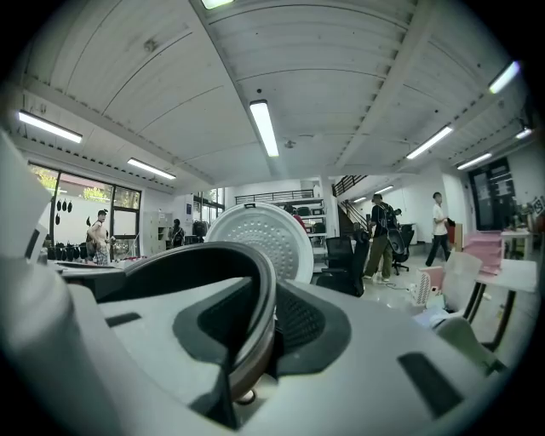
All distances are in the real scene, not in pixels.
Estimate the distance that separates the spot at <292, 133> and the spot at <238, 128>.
0.98m
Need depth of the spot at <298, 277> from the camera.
0.26m
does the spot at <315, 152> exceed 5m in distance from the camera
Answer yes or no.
no
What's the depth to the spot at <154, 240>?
3.21m
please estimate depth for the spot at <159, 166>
2.55m
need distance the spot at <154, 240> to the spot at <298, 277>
4.56m
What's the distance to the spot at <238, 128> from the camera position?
1.90m
